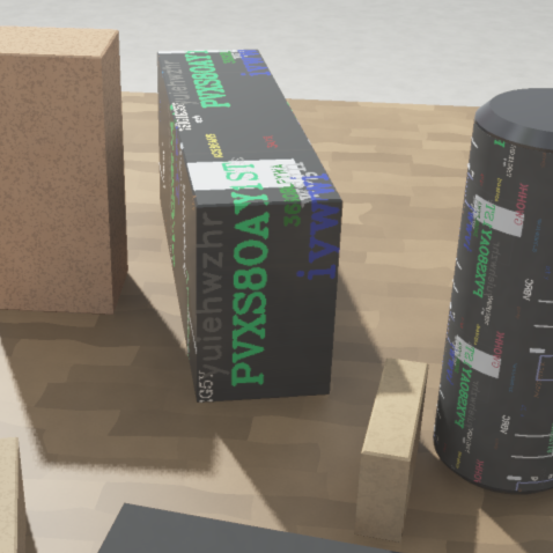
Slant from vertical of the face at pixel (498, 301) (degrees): 0
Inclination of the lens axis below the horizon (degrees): 27
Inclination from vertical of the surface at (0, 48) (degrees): 89
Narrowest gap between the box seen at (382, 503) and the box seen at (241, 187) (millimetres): 31
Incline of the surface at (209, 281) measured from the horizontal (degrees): 90
